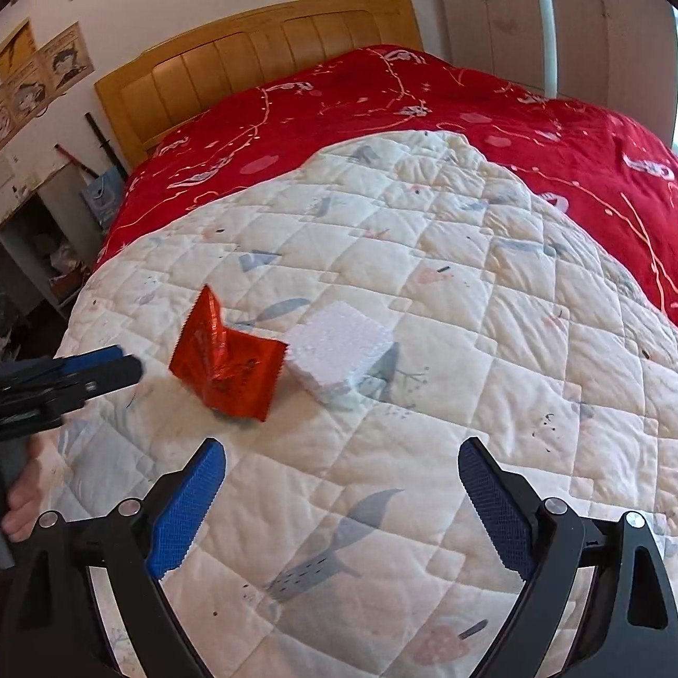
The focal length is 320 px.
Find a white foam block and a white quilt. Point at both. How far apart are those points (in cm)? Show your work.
White foam block: at (333, 349), depth: about 20.9 cm
White quilt: at (341, 554), depth: about 14.4 cm
Difference in the image plane: about 10.7 cm
Depth difference = 20.9 - 14.4 = 6.5 cm
Total distance = sqrt(difference in the image plane^2 + depth difference^2) = sqrt(10.7^2 + 6.5^2) = 12.5 cm
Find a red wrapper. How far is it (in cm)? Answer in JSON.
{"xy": [231, 368], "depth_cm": 20.8}
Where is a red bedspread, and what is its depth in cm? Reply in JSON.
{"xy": [393, 88], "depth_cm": 93.6}
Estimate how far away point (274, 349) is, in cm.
20.6
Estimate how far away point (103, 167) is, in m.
1.195
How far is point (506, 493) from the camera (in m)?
0.076
